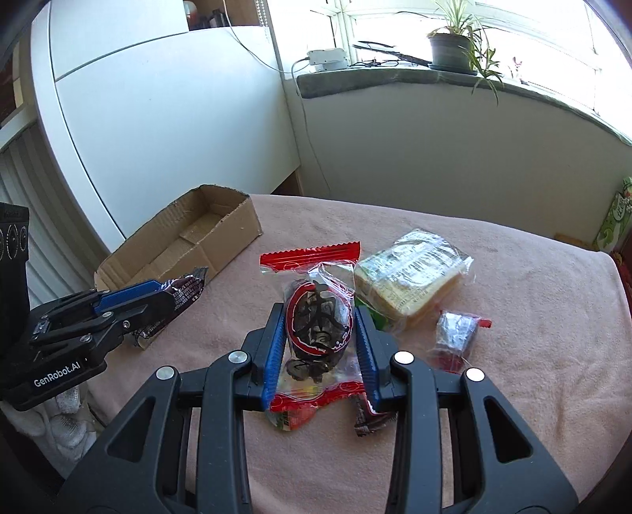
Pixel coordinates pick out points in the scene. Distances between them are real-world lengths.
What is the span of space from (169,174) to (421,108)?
0.62 m

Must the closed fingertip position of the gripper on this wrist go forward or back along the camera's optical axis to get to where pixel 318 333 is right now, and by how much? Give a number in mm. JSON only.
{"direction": "back", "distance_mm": 30}

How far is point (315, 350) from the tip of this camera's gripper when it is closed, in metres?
0.03

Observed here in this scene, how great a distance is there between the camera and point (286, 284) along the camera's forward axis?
0.12m

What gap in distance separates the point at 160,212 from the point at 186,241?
0.239 feet

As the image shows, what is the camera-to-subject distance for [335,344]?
3.84 inches

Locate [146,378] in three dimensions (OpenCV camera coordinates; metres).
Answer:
(-0.199, 0.150, 0.202)

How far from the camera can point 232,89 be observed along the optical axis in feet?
1.57

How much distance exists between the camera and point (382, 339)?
90 mm

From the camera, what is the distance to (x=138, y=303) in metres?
0.12

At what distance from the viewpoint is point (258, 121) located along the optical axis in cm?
59.5

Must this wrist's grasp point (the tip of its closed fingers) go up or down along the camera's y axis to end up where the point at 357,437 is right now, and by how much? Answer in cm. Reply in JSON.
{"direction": "down", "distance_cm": 11.1}

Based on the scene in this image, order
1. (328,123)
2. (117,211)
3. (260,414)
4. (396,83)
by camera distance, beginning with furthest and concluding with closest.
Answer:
(328,123)
(396,83)
(117,211)
(260,414)

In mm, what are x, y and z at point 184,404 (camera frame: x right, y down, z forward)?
(-44, 51, 60)

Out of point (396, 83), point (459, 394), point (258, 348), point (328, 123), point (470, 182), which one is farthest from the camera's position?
point (328, 123)

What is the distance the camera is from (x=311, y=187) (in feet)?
2.79

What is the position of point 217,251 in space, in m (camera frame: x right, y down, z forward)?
(-0.129, 0.002, 0.296)

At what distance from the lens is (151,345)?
0.775ft

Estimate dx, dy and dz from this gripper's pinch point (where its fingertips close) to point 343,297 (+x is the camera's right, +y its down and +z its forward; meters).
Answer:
(0.011, -0.015, -0.020)

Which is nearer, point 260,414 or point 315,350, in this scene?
point 315,350

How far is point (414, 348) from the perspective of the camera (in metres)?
0.20

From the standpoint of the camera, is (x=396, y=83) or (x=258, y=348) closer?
(x=258, y=348)

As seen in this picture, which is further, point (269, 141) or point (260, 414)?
point (269, 141)

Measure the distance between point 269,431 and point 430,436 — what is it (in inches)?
6.81

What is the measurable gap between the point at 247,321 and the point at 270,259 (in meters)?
0.15

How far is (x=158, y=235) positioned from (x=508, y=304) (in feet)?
1.71

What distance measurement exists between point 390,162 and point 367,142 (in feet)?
0.29
